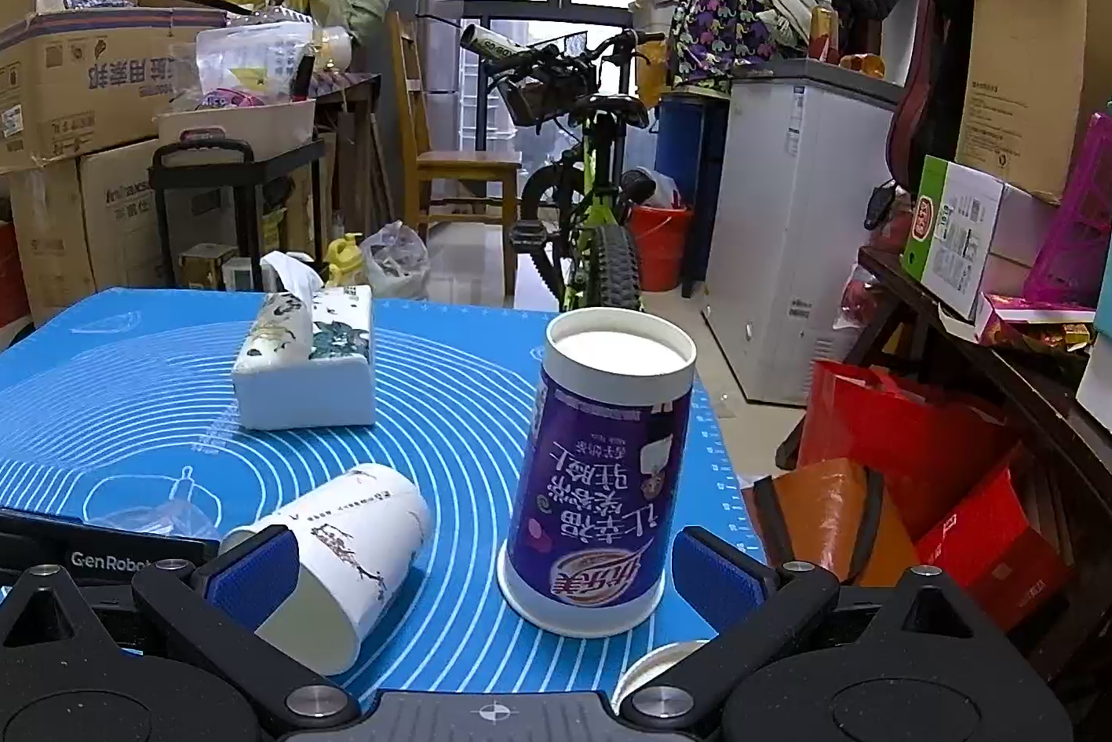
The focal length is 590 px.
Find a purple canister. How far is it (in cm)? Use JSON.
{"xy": [581, 569], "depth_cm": 22.5}
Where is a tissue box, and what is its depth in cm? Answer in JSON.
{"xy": [280, 392], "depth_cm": 35.5}
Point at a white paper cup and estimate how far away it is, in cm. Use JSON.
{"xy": [362, 526], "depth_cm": 22.1}
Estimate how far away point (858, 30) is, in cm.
137.7
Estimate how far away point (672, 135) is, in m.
1.964
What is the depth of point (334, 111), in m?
1.463
